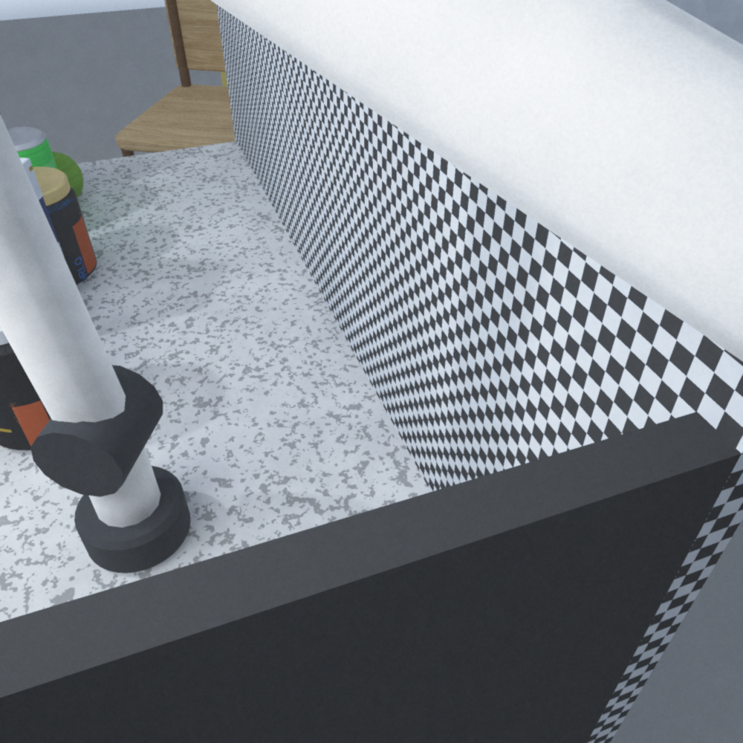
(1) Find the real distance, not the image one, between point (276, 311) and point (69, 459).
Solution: 33.4cm
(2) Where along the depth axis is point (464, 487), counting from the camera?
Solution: 19.8cm
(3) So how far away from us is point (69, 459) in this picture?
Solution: 39.3cm
